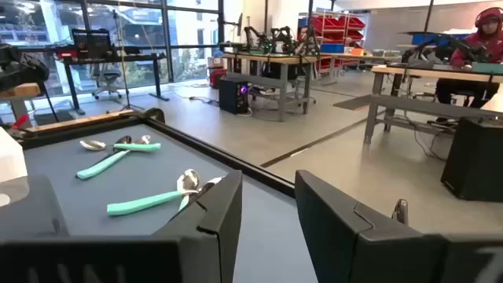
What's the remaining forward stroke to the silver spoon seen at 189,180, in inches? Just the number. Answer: 11.6
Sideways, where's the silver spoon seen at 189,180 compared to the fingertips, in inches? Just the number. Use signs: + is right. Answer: -4.5
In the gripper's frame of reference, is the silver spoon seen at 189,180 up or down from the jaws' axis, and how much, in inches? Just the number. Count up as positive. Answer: -6.3
